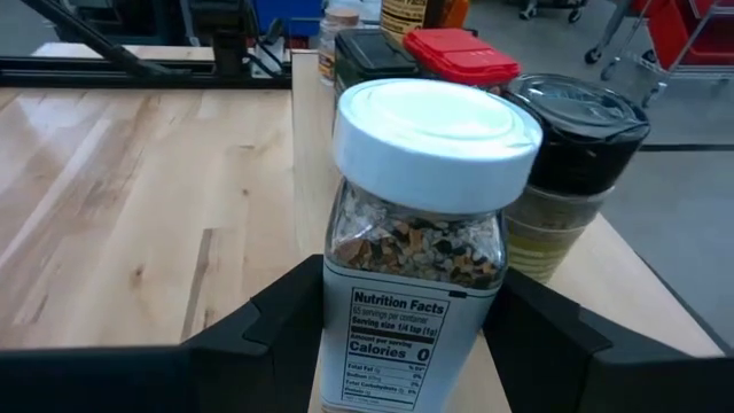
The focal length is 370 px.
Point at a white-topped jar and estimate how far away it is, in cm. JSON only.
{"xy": [437, 142], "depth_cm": 6.8}
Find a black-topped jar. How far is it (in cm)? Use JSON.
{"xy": [594, 125], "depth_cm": 10.5}
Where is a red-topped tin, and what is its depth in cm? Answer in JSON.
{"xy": [452, 53], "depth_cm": 20.4}
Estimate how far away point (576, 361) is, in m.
0.062
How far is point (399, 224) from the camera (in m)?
0.078
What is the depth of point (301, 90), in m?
0.333
